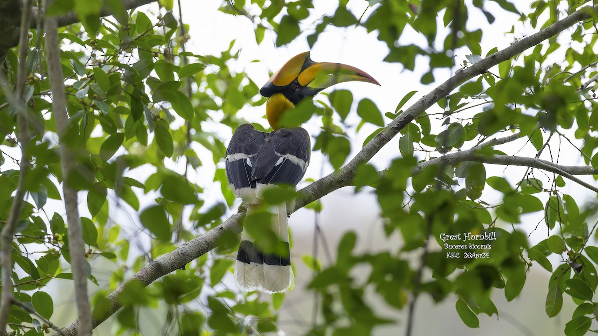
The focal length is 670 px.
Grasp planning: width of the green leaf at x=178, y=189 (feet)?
Approximately 0.2 ft

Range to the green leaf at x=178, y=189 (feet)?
Approximately 6.0 ft

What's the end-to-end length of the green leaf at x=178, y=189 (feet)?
Approximately 0.4 ft

